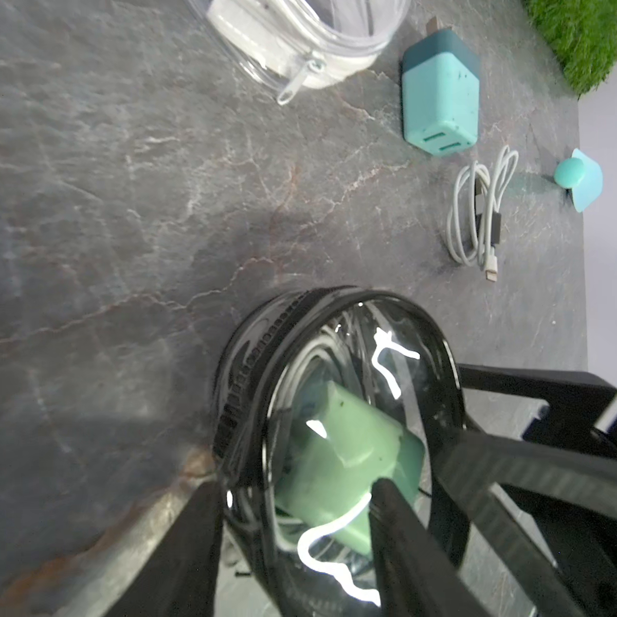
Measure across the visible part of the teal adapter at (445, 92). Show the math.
Physical span ≈ 4.2 cm
Edge pixels: (402, 92), (478, 92)
Apparent span = 478 - 402 = 76 px
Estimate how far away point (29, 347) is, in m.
0.082
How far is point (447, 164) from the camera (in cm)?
22.3
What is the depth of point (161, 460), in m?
0.102
